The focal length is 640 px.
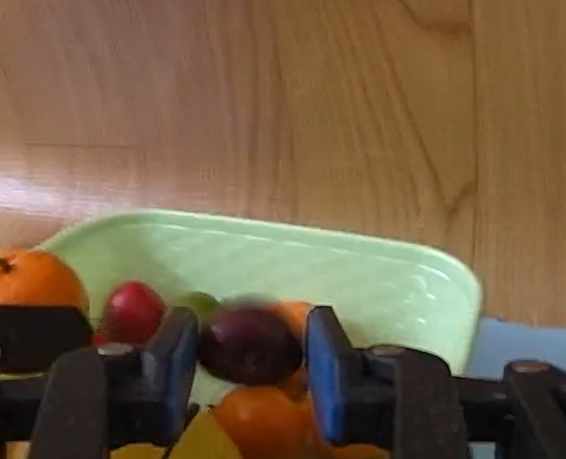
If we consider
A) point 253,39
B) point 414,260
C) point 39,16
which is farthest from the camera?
point 39,16

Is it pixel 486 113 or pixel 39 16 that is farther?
pixel 39 16

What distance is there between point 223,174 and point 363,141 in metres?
0.08

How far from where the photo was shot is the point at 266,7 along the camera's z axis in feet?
0.91

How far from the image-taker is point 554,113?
25.8 cm

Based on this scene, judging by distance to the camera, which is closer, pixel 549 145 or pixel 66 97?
pixel 549 145

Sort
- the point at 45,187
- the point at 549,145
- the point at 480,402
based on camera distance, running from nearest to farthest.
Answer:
the point at 480,402 < the point at 549,145 < the point at 45,187

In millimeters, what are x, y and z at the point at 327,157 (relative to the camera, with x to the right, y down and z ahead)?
(21, -34, 312)

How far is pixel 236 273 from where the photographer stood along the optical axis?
0.27 metres

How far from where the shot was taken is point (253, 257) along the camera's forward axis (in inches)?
10.22

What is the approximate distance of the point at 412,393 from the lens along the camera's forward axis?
0.09 m

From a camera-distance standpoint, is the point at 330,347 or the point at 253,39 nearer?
the point at 330,347

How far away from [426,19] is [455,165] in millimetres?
68

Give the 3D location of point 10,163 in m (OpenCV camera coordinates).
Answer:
(-0.174, -0.040, 0.392)

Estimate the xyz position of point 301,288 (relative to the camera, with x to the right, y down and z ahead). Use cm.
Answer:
(0.7, 2.3, 25.1)

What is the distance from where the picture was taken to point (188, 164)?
343 mm

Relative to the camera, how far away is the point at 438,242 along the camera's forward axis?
0.31 metres

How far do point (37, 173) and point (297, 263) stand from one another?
212mm

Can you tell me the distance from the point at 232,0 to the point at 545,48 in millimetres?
139

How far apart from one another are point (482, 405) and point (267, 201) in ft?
0.83

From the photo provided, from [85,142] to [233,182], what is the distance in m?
0.10

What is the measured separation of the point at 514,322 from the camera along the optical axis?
0.28 metres

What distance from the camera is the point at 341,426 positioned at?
0.314 ft
